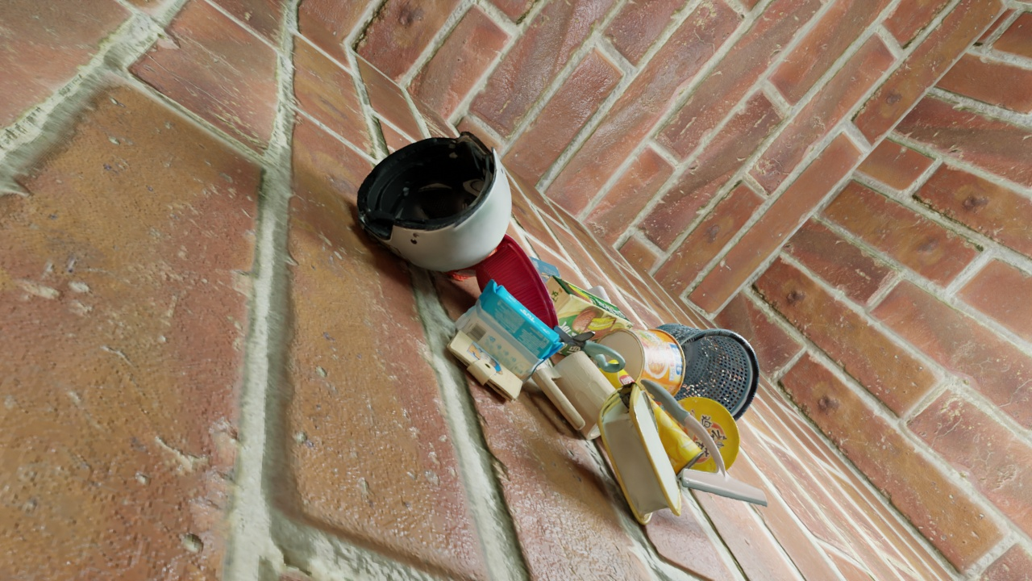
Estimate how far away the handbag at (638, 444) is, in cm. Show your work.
Endpoints: (632, 383), (679, 516)
Physical span: about 19.2 cm
Apparent span = sqrt((679 - 632)^2 + (516 - 383)^2) = 141 px
Focal length: about 740 px
Depth = focal length * physical span / apparent span = 740 * 19.2 / 141 = 100.8 cm
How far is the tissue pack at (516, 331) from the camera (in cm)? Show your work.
Endpoints: (481, 291), (557, 353)
Physical span: about 14.0 cm
Apparent span = sqrt((557 - 481)^2 + (353 - 291)^2) = 98 px
Depth = focal length * physical span / apparent span = 740 * 14.0 / 98 = 105.7 cm
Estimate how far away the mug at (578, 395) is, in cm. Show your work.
Endpoints: (540, 365), (598, 435)
Physical span: about 13.1 cm
Apparent span = sqrt((598 - 540)^2 + (435 - 365)^2) = 91 px
Depth = focal length * physical span / apparent span = 740 * 13.1 / 91 = 106.5 cm
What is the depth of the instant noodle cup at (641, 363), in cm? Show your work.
Endpoints: (598, 341), (684, 375)
Physical span: about 17.0 cm
Apparent span = sqrt((684 - 598)^2 + (375 - 341)^2) = 92 px
Depth = focal length * physical span / apparent span = 740 * 17.0 / 92 = 136.7 cm
